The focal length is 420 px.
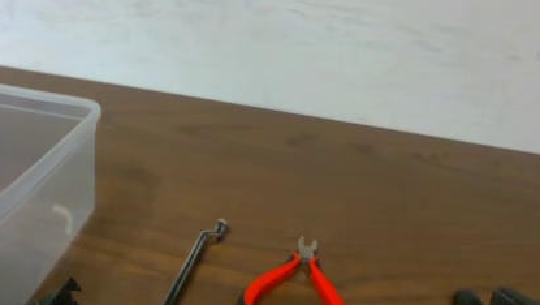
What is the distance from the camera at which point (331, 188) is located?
1.511 ft

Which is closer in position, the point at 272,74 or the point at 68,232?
the point at 68,232

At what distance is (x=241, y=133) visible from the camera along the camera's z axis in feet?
1.792

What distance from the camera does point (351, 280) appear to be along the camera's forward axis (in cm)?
34.0

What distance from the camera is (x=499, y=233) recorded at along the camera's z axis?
424 mm

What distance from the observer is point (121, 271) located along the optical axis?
1.045ft

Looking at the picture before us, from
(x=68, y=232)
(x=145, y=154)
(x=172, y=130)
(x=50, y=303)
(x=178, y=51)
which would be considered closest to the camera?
(x=50, y=303)

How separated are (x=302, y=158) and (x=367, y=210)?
111mm

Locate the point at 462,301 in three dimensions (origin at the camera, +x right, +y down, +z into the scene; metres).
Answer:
(0.148, 0.114, 0.315)

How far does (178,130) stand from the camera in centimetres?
52.8

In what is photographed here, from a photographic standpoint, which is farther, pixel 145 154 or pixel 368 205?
pixel 145 154

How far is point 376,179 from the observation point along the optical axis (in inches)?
19.32

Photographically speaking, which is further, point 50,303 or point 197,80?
point 197,80

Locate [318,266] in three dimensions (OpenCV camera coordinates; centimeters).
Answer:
(4.0, 9.5, 34.7)

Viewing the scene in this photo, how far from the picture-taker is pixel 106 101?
573 mm

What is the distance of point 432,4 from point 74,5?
1.500 feet

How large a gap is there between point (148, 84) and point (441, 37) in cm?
40.0

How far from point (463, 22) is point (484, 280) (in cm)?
32.9

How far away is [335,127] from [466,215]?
0.221 meters

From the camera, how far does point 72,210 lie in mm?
326

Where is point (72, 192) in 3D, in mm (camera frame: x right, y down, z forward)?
(-147, 30, 316)

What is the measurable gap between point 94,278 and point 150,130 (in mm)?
240

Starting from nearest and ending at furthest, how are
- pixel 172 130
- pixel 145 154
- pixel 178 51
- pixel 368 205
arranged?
1. pixel 368 205
2. pixel 145 154
3. pixel 172 130
4. pixel 178 51
